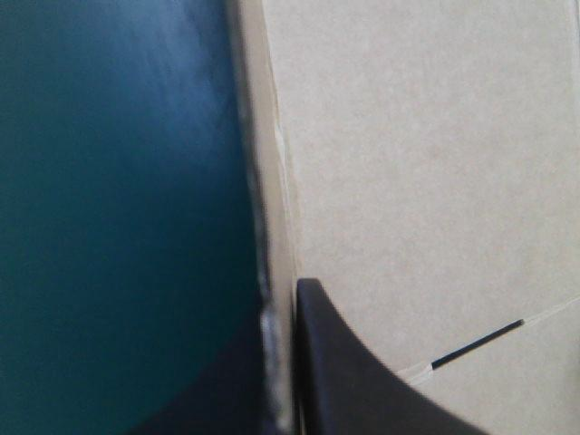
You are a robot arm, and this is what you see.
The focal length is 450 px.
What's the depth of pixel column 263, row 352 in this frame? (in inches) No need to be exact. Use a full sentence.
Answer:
Pixel column 263, row 352 appears at a camera distance of 3 in.
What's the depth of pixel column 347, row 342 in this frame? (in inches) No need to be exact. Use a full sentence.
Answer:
Pixel column 347, row 342 appears at a camera distance of 3 in.
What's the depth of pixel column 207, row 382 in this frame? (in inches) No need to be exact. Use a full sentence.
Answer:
Pixel column 207, row 382 appears at a camera distance of 3 in.
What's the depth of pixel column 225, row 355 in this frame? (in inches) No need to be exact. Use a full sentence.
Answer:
Pixel column 225, row 355 appears at a camera distance of 3 in.
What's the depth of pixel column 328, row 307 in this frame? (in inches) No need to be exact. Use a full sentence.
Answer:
Pixel column 328, row 307 appears at a camera distance of 4 in.
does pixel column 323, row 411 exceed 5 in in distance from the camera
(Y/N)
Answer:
N
